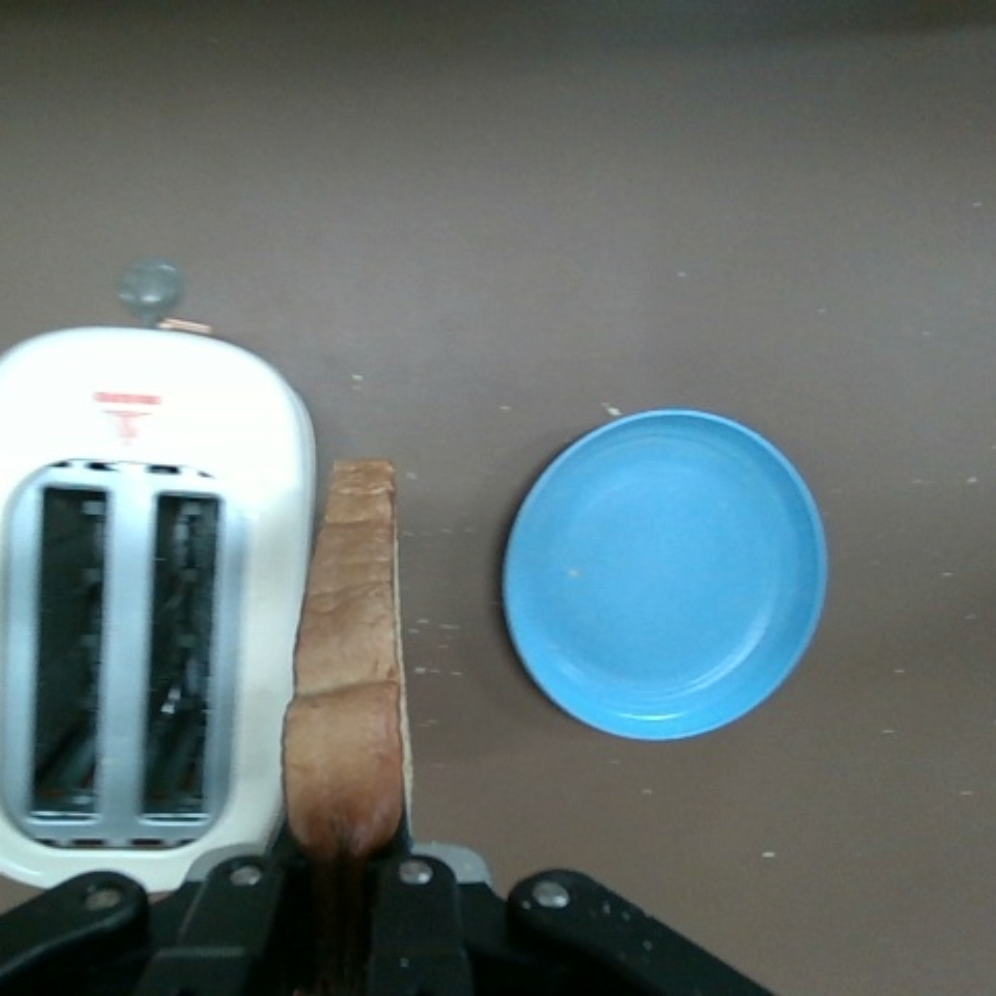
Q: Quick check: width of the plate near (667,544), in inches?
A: 7.7 in.
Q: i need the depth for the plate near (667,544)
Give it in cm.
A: 49.2 cm.
